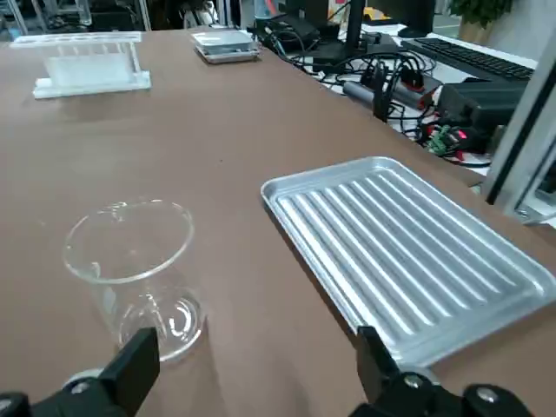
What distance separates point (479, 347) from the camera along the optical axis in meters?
0.26

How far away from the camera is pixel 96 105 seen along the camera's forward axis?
63.9 centimetres

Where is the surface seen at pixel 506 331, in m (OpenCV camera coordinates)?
(0.186, 0.099, 0.272)

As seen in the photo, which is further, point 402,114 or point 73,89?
point 73,89

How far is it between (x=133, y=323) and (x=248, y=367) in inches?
4.03

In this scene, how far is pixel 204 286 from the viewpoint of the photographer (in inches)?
11.95

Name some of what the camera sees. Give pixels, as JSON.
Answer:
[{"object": "beaker", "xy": [139, 277]}]

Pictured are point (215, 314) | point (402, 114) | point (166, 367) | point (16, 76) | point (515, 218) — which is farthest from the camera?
point (16, 76)

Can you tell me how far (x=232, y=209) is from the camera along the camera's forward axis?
0.39 m

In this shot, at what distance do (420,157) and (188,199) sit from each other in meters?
0.34

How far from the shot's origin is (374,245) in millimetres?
346

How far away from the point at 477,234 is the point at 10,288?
0.46m

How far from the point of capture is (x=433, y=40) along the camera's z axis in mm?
1105

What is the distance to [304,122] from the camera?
0.59 m

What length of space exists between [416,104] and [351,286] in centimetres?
49.8

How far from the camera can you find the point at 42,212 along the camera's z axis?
384mm

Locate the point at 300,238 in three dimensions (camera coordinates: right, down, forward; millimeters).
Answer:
(22, 30, 351)

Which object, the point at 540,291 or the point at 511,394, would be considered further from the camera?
the point at 540,291
